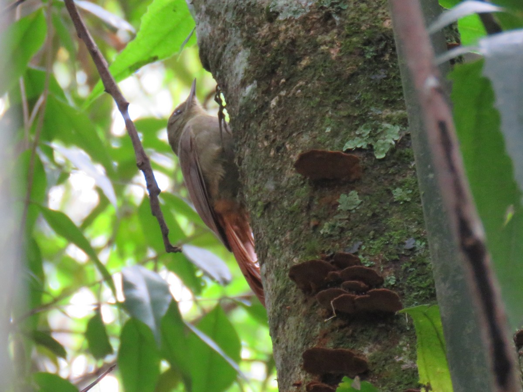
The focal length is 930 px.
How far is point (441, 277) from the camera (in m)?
0.356
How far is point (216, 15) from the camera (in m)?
0.517
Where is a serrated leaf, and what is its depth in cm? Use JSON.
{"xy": [76, 239], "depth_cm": 58.6}
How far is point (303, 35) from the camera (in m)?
0.478
